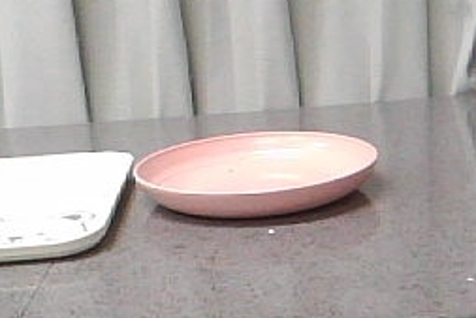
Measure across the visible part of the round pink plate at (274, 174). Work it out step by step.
Actual size ≈ 19.1 cm
Opposite edges: (134, 174), (365, 174)
Apparent size = 365 − 134 = 231 px
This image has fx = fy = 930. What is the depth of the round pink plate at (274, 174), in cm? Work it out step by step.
Depth = focal length × actual size ÷ apparent size = 930 × 19.1 ÷ 231 = 76.9 cm
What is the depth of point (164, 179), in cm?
78.6
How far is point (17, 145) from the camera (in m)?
1.030
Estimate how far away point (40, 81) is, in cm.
111.9
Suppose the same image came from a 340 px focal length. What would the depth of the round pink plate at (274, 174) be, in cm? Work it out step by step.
Depth = focal length × actual size ÷ apparent size = 340 × 19.1 ÷ 231 = 28.1 cm
